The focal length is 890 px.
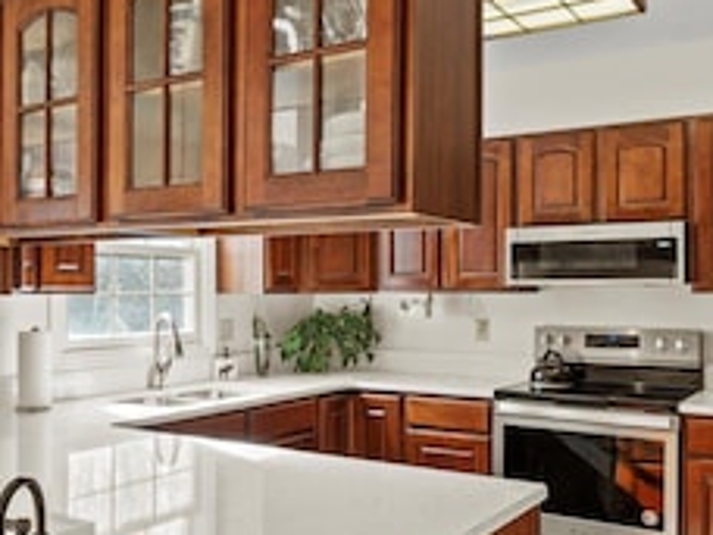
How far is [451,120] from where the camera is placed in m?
1.77

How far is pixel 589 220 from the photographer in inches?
165

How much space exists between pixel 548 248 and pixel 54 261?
7.56 feet

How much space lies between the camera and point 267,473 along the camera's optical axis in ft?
7.03

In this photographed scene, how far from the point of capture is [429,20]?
5.51 feet

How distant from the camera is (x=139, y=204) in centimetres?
204

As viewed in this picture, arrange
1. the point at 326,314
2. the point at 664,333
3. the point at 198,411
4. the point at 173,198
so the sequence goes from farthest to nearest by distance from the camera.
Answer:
the point at 326,314
the point at 664,333
the point at 198,411
the point at 173,198

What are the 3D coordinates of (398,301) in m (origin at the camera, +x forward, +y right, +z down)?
(5.27, 0.23, 0.21)

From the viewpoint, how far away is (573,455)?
12.8ft

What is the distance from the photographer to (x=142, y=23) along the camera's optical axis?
6.71ft

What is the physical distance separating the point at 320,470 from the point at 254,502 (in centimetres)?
34

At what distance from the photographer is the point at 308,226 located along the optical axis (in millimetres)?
1910

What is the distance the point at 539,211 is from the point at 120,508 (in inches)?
117

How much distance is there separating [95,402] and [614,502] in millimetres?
2228

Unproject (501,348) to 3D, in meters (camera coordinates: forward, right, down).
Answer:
(4.87, 0.77, 0.44)

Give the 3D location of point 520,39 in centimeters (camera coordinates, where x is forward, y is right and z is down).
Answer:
(393, 69, -98)

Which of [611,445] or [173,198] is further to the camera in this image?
[611,445]

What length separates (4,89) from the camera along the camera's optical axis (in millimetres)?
2310

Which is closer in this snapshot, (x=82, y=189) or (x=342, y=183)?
(x=342, y=183)

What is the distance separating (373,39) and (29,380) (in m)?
2.15

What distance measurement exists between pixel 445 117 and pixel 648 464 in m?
2.49

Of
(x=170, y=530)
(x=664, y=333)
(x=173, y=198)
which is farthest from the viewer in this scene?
(x=664, y=333)
